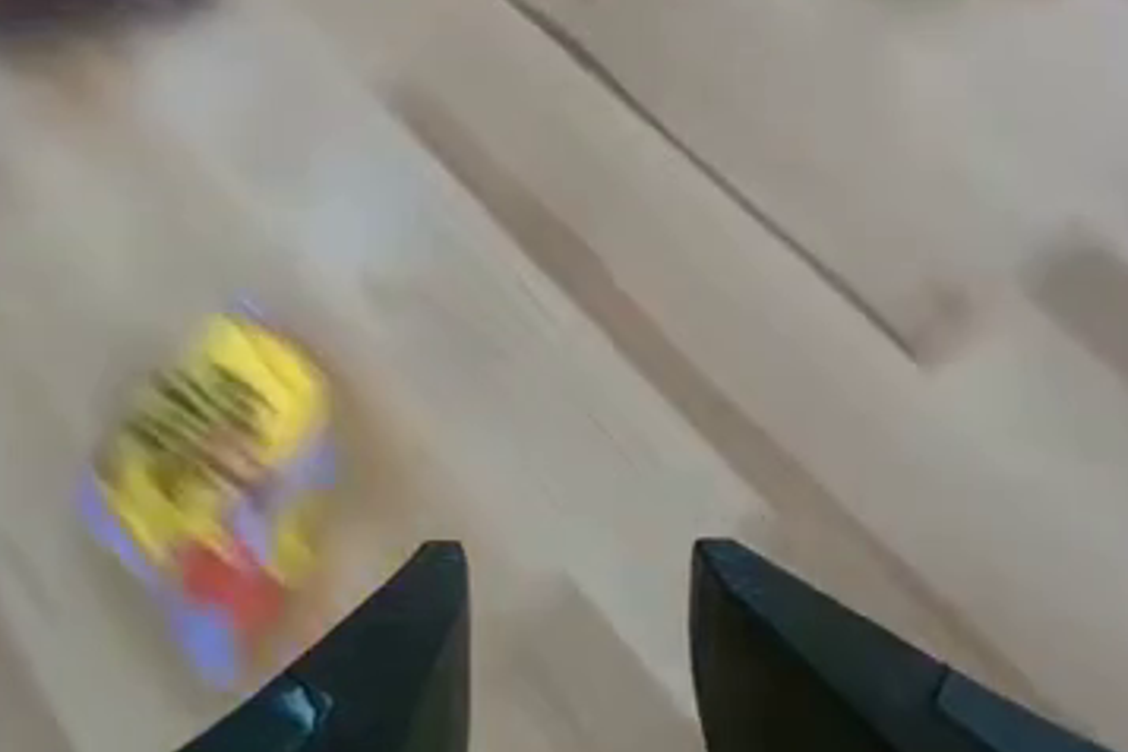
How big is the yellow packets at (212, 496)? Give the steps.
True size ≈ 7.4 cm
Edge pixels: (154, 596), (301, 346)
Size in pixels = √((301 - 154)² + (596 - 346)²) = 290 px
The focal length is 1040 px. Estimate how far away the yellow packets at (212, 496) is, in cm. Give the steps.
Depth = focal length × true size / size in pixels = 1040 × 7.4 / 290 = 26.5 cm
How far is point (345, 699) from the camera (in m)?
0.07
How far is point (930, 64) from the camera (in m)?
0.23
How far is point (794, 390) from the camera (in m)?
0.23
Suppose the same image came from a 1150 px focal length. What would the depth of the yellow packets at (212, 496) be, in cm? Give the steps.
Depth = focal length × true size / size in pixels = 1150 × 7.4 / 290 = 29.3 cm
